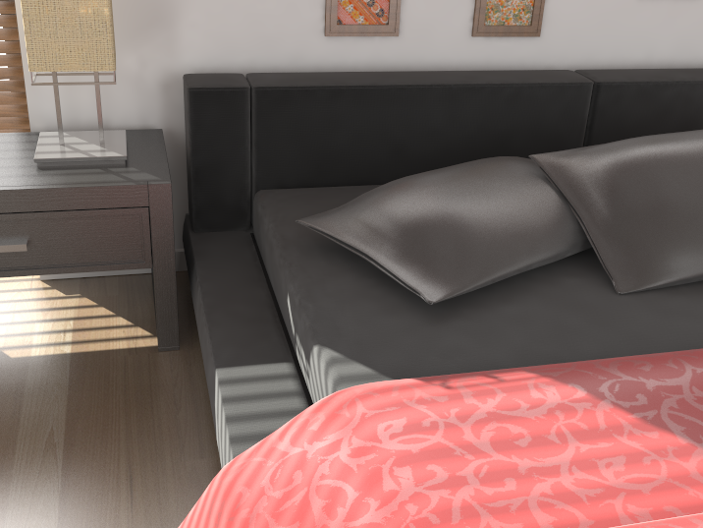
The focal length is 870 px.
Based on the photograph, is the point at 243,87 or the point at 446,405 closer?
the point at 446,405

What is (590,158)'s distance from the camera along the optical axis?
6.38 feet

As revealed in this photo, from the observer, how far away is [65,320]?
7.18 feet

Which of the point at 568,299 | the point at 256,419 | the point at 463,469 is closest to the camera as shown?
the point at 463,469

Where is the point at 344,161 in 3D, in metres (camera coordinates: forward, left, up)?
(2.25, 0.02, 0.26)

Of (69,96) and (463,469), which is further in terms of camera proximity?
(69,96)

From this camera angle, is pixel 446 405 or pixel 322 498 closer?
pixel 322 498

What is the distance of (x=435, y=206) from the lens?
5.87ft

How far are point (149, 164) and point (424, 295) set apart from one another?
754mm

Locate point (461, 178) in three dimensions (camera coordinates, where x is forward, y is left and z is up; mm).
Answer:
(1902, -241, 186)

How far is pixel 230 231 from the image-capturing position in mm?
2262

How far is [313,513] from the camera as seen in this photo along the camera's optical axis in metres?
1.19

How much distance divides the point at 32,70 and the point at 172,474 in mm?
903

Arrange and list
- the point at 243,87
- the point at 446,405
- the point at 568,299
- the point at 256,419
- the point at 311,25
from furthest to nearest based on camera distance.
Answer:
1. the point at 311,25
2. the point at 243,87
3. the point at 568,299
4. the point at 256,419
5. the point at 446,405

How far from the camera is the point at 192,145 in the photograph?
2141 millimetres

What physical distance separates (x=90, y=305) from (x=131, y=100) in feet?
1.76

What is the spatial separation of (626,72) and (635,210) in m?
0.73

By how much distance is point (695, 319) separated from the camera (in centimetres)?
168

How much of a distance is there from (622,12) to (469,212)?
3.42ft

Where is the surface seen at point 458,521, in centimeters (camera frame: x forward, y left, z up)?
(110, -14, -33)

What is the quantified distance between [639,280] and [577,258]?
0.56 ft

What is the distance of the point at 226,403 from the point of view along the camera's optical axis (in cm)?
157

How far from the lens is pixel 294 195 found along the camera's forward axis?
2182 millimetres
